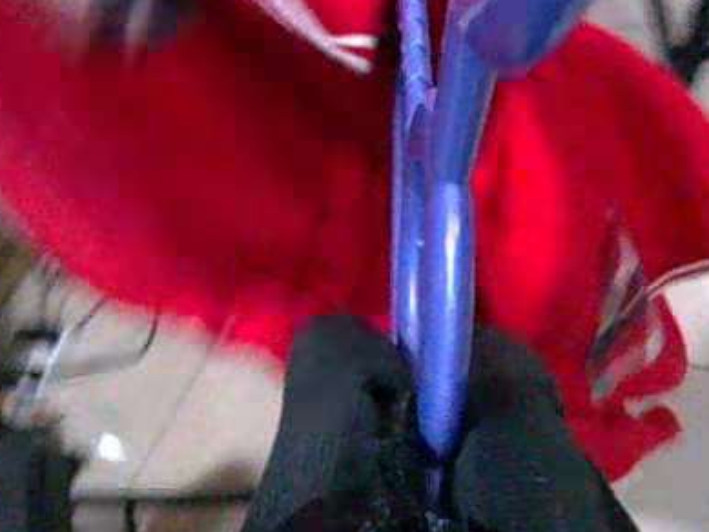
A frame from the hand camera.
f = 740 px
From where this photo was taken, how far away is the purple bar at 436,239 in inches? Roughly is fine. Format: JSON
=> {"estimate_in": 3}
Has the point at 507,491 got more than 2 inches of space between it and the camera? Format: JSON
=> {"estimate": true}
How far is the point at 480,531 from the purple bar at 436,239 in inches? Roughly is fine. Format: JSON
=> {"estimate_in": 1}
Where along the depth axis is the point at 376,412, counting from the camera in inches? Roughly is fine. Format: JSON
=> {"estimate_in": 3}
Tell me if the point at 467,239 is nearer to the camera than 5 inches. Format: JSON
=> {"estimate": true}
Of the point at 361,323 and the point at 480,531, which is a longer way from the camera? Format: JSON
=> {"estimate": "point at 361,323"}
